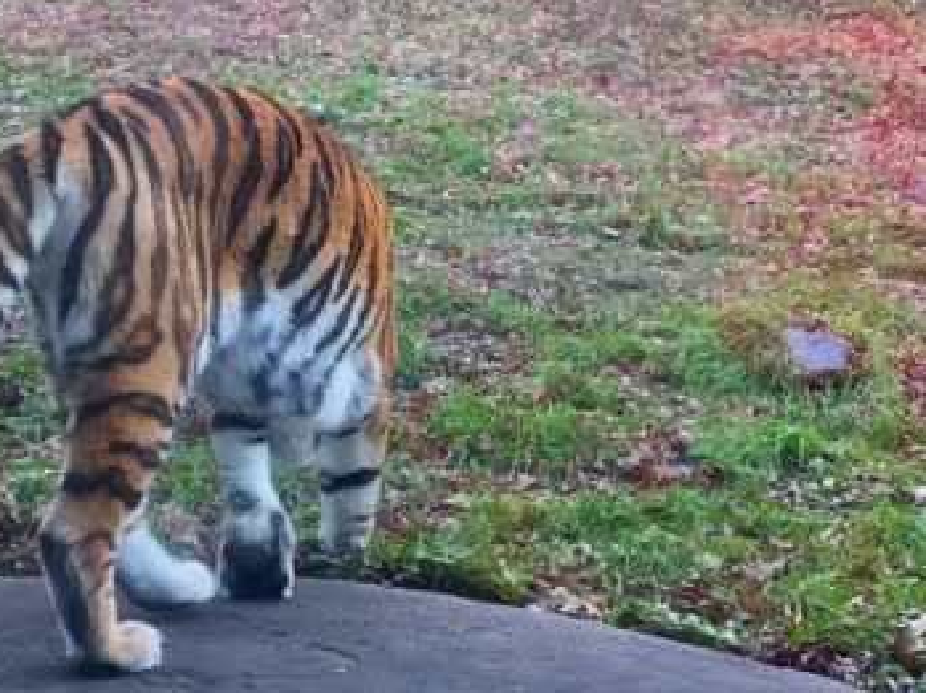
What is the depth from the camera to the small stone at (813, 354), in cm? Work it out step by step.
Edges: (785, 346), (851, 346)
True size across the view ≈ 31.9 cm
Size in pixels = 851 − 785 = 66 px
Focal length ≈ 1990 px
Depth = focal length × true size / size in pixels = 1990 × 31.9 / 66 = 961.8 cm
